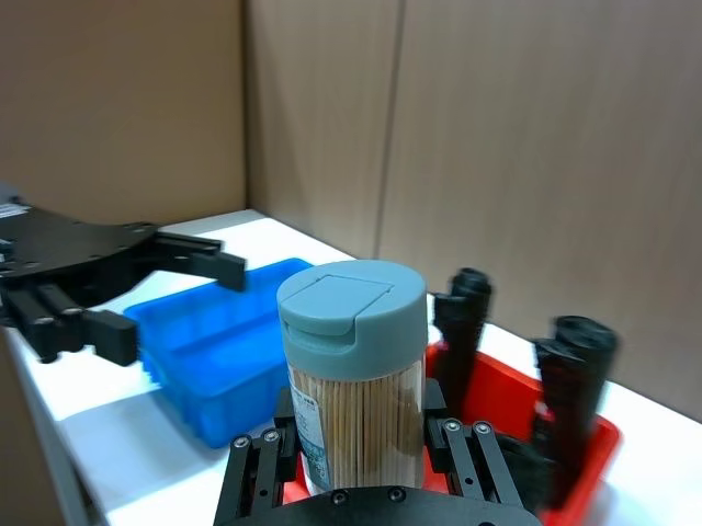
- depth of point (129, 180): 0.77 m
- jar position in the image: (352, 374)
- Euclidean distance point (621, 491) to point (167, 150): 0.83 m
